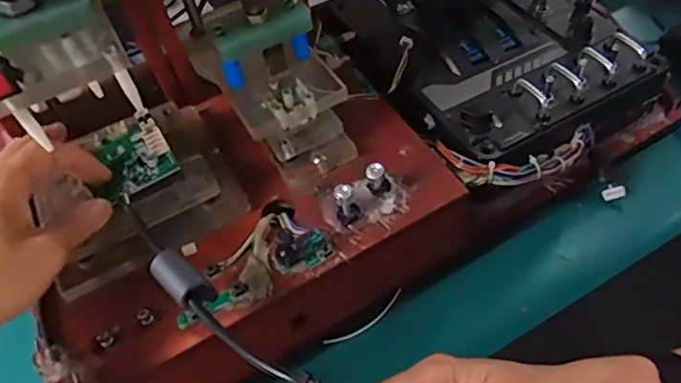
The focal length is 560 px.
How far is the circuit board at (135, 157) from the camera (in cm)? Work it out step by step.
Opposite edges: (92, 190), (171, 147)
True size: about 5.3 cm
Size in pixels = sqrt((171 - 92)^2 + (190 - 147)^2) = 90 px
Depth = focal length * true size / size in pixels = 560 * 5.3 / 90 = 33.0 cm
